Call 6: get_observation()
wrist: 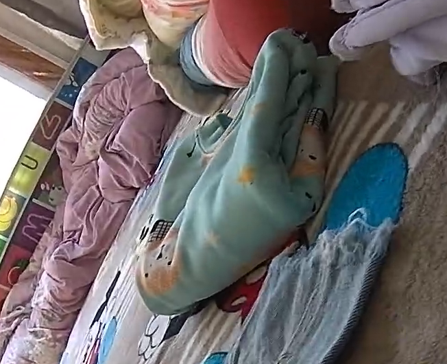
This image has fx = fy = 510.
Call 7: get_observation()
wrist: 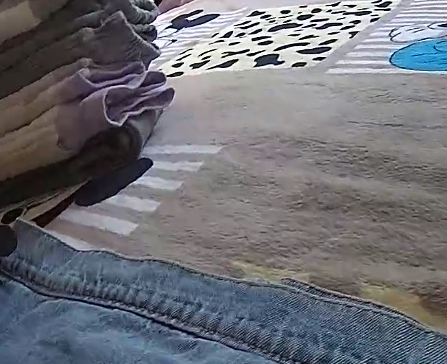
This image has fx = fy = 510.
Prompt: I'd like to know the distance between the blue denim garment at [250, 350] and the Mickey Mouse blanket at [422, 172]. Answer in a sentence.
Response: The Euclidean distance from the blue denim garment at [250, 350] to the Mickey Mouse blanket at [422, 172] measures 14.3 centimetres.

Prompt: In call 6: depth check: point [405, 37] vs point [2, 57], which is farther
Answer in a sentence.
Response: Looking at point [405, 37] and point [2, 57], the one further back is point [2, 57].

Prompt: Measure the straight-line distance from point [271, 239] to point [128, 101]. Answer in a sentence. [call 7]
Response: The actual distance between point [271, 239] and point [128, 101] is close to 21.0 centimetres.

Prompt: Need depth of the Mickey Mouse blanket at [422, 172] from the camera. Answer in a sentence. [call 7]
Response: The camera sees the Mickey Mouse blanket at [422, 172] at a depth of 26.6 centimetres.

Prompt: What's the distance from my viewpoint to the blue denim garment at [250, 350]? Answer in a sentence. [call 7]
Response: The range from the camera to the blue denim garment at [250, 350] is 19.2 centimetres.

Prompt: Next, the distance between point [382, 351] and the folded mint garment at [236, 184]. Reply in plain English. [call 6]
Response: Straight-line distance, point [382, 351] to the folded mint garment at [236, 184]: 14.1 centimetres.

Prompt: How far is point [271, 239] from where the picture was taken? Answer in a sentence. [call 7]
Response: From where the picture was taken, point [271, 239] is about 25.8 centimetres away.

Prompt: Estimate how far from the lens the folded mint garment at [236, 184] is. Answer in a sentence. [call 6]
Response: Relative to the camera, the folded mint garment at [236, 184] sits at a depth of 26.6 centimetres.

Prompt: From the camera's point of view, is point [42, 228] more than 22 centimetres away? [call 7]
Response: Yes

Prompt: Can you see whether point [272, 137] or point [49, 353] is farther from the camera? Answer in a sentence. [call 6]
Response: Depth comparison of point [272, 137] and point [49, 353]: the farther is point [49, 353].

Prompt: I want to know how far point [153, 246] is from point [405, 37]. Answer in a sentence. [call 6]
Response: The actual distance between point [153, 246] and point [405, 37] is close to 22.4 centimetres.

